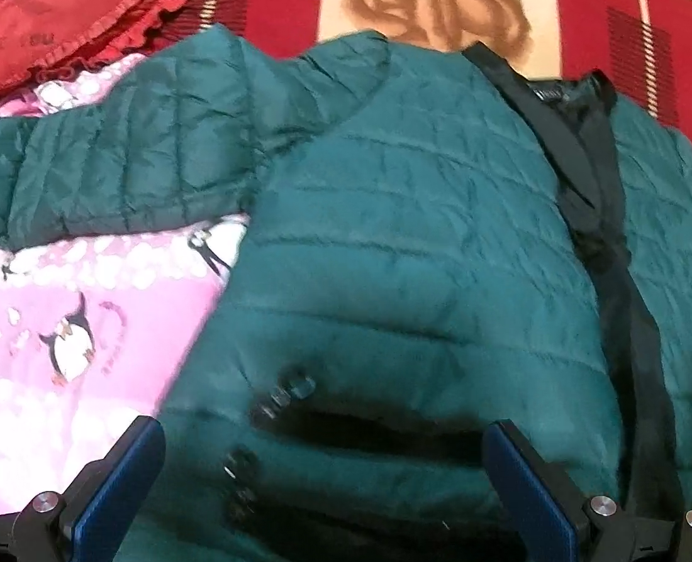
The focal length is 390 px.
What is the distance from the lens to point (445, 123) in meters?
0.274

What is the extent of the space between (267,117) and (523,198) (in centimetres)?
18.4

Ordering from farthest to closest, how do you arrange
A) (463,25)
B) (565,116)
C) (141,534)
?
(463,25) → (565,116) → (141,534)

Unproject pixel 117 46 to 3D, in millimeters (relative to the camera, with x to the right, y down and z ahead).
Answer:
(-256, -283, 335)

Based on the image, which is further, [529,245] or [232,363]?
[529,245]

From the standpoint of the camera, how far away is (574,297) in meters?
0.194

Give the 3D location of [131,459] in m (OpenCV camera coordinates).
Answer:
(-0.055, 0.045, 0.081)

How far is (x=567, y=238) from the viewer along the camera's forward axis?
23.4 cm

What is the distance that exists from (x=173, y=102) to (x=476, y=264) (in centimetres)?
22.9

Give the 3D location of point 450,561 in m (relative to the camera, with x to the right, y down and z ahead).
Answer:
(0.038, 0.096, 0.106)

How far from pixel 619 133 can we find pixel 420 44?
22.2cm

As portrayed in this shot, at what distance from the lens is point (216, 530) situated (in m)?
0.110

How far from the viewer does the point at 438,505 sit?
12.1cm

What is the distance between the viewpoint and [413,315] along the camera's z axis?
17.4 cm

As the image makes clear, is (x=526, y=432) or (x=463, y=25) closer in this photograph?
(x=526, y=432)

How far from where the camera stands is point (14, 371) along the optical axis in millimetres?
165

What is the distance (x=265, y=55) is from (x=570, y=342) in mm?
277

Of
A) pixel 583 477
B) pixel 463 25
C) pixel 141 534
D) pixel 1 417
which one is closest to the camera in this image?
pixel 141 534

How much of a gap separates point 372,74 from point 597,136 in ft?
0.676

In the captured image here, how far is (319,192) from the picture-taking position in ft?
0.735

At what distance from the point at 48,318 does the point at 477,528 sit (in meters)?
0.258

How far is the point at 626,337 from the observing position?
0.169 m

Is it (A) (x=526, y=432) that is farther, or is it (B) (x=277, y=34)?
(B) (x=277, y=34)
